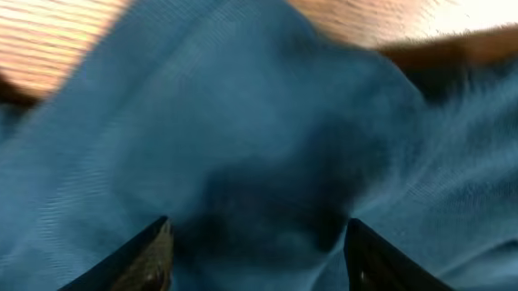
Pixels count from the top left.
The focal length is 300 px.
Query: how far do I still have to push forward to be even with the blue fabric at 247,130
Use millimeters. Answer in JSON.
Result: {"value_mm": 30}
